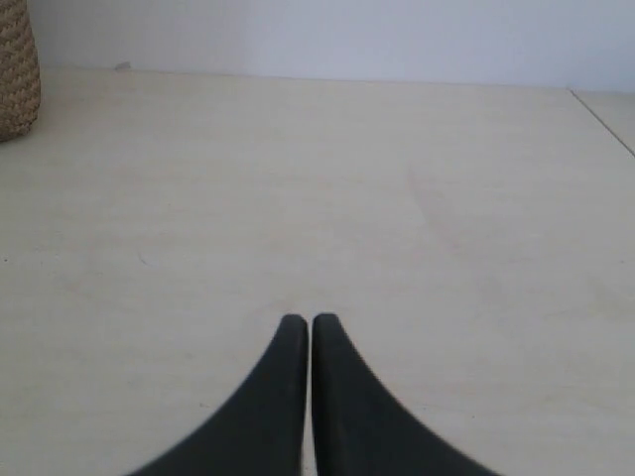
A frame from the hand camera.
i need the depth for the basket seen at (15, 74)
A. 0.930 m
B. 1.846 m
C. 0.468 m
C
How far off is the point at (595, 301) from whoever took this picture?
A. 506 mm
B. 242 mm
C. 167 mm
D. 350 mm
D
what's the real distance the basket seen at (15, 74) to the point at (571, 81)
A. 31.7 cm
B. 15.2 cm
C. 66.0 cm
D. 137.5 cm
C
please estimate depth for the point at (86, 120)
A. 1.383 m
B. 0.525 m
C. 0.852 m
B
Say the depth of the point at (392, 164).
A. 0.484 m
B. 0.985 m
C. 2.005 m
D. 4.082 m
A
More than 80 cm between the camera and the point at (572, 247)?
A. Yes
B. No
B
